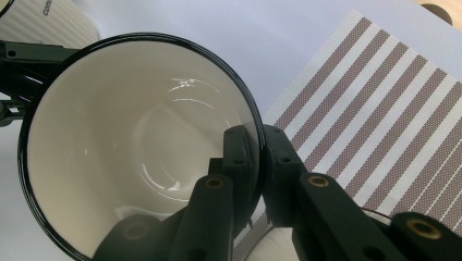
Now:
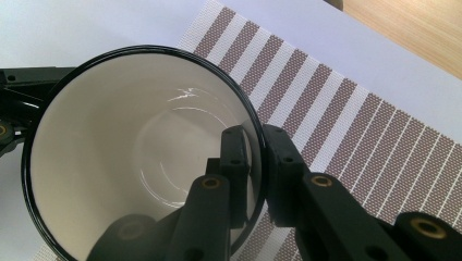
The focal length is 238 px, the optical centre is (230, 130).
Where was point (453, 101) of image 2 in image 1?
out of view
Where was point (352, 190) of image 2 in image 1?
[459, 169]
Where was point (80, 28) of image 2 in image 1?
[250, 21]
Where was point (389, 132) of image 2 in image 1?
out of view
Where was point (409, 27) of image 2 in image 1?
out of view
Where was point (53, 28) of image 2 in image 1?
[231, 19]
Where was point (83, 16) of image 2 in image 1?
[253, 12]
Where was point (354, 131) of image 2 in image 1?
out of view
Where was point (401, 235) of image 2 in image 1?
on the gripper
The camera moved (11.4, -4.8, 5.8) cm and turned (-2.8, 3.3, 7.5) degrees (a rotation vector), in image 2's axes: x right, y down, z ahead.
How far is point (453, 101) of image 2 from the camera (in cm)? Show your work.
Same point in image 1: out of view, so can't triangulate
Estimated depth ~ 19.0 cm
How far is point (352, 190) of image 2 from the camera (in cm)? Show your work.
Same point in image 1: (459, 169)
Lens distortion: small
Without the rotation = (459, 169) rotated by (2.8, -3.3, -7.5) degrees = (435, 128)
Parallax in x = 435 - 352 = 83 px
Pixels from centre = 435 - 230 = 205 px
Depth = (focal length * move right - pixels from centre * move ahead) / parallax = (238 * 11.4 - 205 * 5.8) / 83 = (2713.2 - 1189) / 83 = 1524.2 / 83 = 18.4 cm
